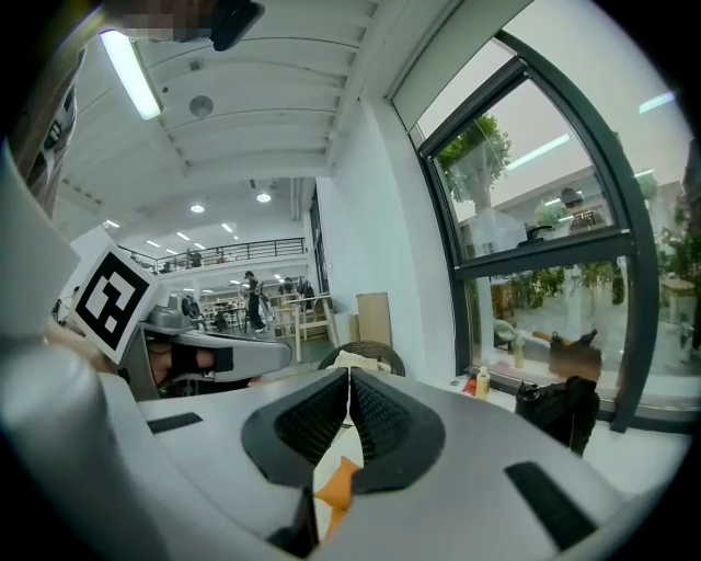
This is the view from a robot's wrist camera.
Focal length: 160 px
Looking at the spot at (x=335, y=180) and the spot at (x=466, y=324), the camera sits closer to the spot at (x=466, y=324).
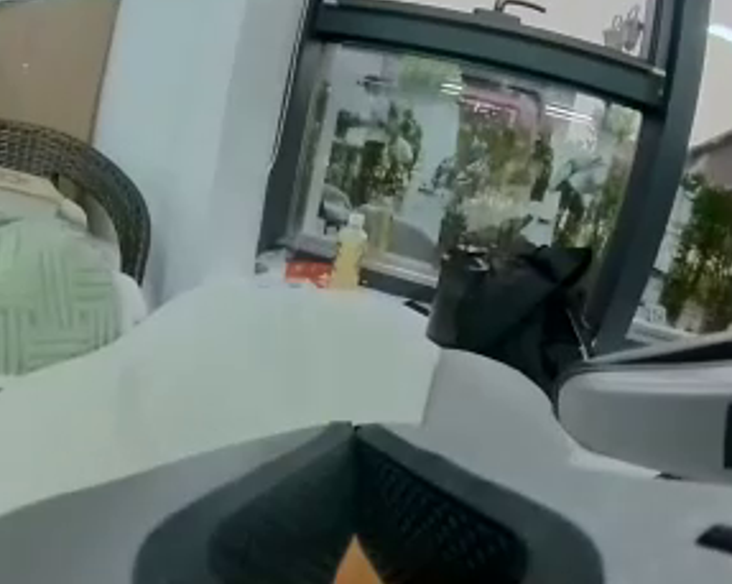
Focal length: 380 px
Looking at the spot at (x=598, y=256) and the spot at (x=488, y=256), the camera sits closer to the spot at (x=488, y=256).
